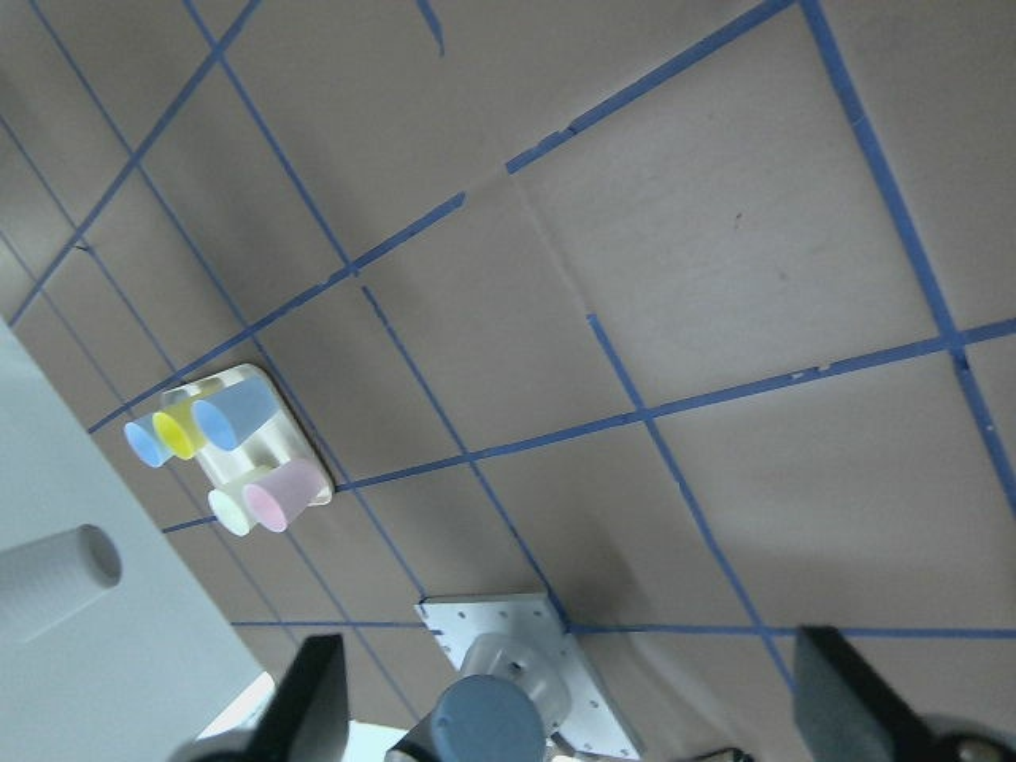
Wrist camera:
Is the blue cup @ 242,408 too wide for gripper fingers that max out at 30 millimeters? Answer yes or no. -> Yes
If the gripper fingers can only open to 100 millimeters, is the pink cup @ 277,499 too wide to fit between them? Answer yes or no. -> No
